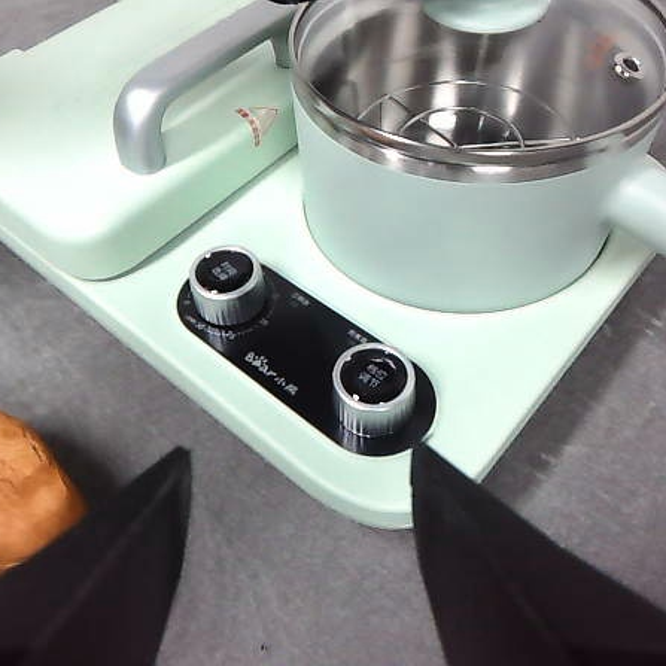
The lateral correction needed for the knob at (373, 379) is to the right.
The distance from the camera to the knob at (373, 379) is 267 mm.
